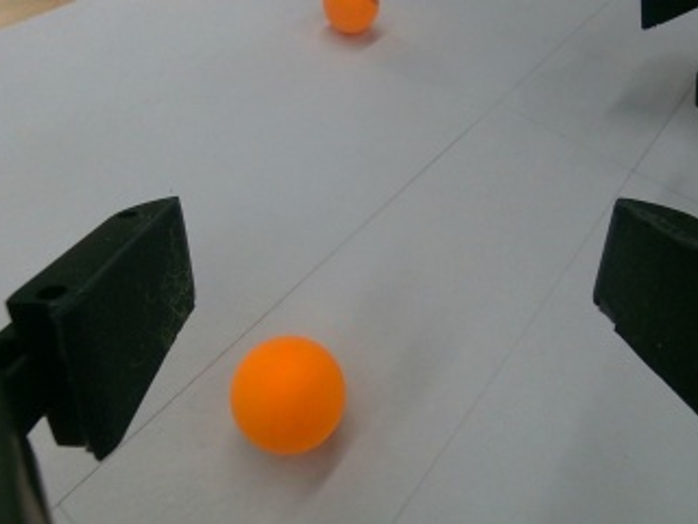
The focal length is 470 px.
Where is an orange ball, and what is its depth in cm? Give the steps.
Position in the image: (289, 394)
Opposite edges: (287, 337), (287, 455)
Size in pixels = 455 − 337 = 118 px
True size ≈ 3.8 cm
Distance = focal length × true size ÷ size in pixels = 470 × 3.8 ÷ 118 = 15.1 cm
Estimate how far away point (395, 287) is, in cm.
22.0
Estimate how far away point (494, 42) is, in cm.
34.9
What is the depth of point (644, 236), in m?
0.082
